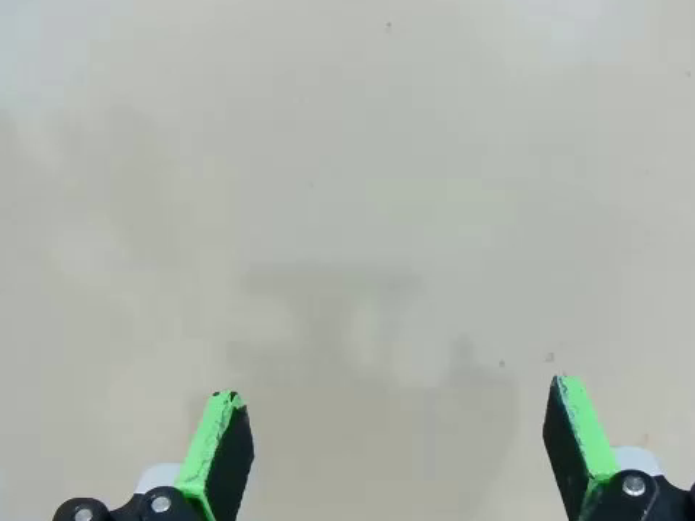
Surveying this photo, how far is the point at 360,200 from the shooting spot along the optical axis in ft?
0.845

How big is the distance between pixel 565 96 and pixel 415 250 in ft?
0.424

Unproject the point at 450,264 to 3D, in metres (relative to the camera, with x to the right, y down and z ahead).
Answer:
(0.052, 0.002, 0.259)

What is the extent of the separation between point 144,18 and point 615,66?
283 millimetres

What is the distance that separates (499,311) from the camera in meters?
0.259

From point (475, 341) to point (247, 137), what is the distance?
0.506 ft

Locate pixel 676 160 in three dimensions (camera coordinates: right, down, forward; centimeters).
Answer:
(20.5, -6.3, 27.8)

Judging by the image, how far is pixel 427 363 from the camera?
0.253 meters

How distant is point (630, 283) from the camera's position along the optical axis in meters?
0.267

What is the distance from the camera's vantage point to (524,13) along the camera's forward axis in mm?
278

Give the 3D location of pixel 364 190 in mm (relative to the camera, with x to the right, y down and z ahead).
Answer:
(8, -35, 258)

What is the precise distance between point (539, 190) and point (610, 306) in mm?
77

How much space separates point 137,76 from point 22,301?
5.22 inches

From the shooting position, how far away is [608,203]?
10.65 inches

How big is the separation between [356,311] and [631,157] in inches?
7.36

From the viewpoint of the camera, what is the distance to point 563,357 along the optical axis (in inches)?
10.23

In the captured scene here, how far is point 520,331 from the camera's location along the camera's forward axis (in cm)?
25.9

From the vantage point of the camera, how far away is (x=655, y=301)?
268mm
